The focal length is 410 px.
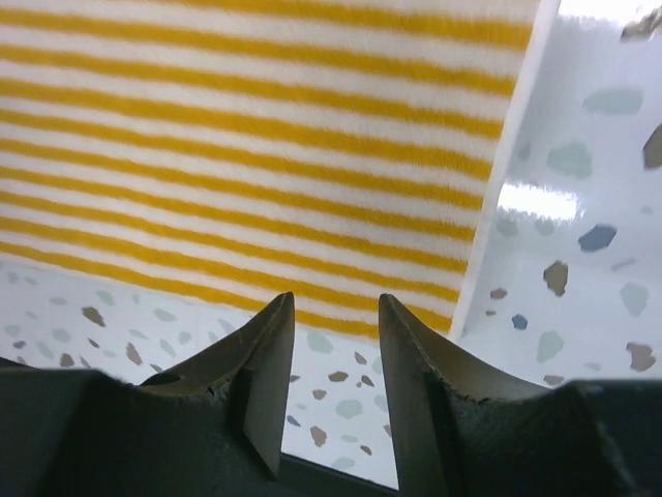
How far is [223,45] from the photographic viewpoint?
0.189m

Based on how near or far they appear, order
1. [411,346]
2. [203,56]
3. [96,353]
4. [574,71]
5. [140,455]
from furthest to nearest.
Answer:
[96,353] > [203,56] > [574,71] > [411,346] > [140,455]

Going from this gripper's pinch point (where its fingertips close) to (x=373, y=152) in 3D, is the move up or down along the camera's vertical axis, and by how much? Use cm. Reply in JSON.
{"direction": "up", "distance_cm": 6.7}

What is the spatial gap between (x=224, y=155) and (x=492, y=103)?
0.133 metres

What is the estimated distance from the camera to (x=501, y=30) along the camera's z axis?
0.527ft

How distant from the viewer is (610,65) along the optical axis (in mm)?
157

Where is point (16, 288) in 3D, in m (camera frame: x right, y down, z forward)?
(-0.247, 0.025, 0.307)

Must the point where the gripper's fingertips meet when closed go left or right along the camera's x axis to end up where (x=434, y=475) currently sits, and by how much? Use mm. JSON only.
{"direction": "right", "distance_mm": 18}

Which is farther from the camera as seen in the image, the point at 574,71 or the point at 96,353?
the point at 96,353

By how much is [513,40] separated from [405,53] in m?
0.043

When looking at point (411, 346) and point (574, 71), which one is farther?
point (574, 71)

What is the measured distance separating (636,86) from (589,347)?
0.418ft

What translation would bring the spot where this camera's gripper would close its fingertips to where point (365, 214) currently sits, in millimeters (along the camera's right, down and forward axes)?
(15, -38, 60)

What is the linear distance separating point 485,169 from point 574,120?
0.040 metres

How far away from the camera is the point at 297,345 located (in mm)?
261

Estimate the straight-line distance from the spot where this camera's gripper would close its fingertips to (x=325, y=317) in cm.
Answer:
9.8

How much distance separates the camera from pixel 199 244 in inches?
9.61

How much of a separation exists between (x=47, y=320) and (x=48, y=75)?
7.51 inches

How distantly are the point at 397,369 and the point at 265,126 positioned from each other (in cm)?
14.5

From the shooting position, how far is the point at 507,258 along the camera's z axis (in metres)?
0.201

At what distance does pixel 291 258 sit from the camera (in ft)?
0.763

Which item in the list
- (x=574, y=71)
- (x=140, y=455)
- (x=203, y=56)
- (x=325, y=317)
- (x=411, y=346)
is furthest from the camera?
(x=325, y=317)

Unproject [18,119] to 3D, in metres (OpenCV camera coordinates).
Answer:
(-0.190, -0.080, 0.237)

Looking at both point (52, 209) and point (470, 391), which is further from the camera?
point (52, 209)

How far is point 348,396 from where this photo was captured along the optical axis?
269 mm

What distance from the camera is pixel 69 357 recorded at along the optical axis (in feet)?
1.075

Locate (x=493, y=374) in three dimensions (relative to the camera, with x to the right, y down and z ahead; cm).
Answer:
(3.0, 2.3, 7.7)
